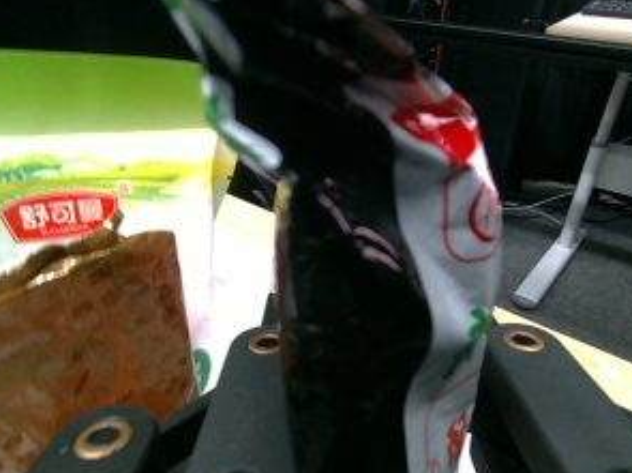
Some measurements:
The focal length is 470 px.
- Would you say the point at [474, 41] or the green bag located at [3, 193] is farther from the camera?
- the point at [474, 41]
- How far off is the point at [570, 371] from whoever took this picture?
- approximately 0.065 m
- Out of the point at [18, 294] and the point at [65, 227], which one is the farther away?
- the point at [65, 227]
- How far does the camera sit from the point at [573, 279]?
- approximately 1.423 m
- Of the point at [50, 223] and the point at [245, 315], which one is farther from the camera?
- the point at [245, 315]
